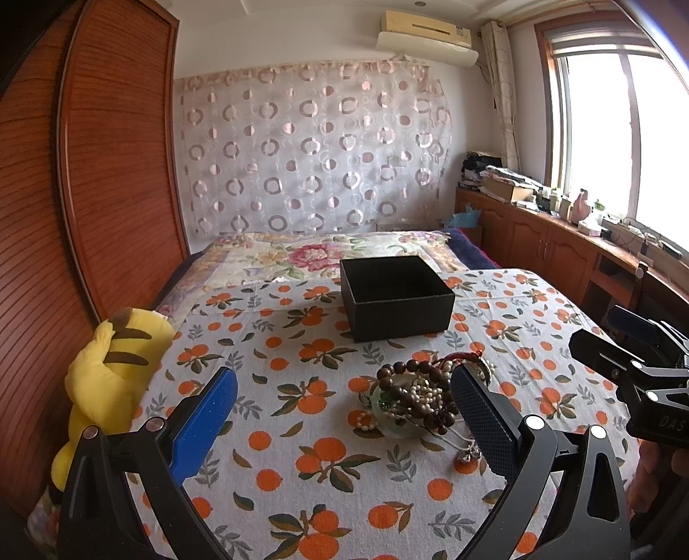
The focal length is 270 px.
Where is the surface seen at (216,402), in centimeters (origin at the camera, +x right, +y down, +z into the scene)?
(-4.9, 4.2, 8.8)

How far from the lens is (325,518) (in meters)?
0.142

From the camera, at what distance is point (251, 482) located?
0.540 feet

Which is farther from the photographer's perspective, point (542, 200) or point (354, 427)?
point (542, 200)

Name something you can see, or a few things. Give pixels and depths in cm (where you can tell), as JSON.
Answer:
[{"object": "yellow plush toy", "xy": [112, 371]}, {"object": "cloth", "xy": [302, 431], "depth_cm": 21.3}]

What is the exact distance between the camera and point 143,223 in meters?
0.822

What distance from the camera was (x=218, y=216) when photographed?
6.664 ft

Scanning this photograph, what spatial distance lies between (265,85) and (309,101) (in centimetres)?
39.8

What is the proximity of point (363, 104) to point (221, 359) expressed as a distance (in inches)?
85.23

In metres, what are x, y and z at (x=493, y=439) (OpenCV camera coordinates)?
(0.048, 0.047, 0.066)

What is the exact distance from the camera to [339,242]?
1.394 meters

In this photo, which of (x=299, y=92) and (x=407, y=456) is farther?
(x=299, y=92)

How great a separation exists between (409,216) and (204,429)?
2348 millimetres

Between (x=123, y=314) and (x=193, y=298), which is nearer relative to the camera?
(x=123, y=314)

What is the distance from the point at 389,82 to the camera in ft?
5.373

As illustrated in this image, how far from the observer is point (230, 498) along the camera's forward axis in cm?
14.9

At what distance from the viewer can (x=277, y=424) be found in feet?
0.718

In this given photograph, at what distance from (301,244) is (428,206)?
1349mm
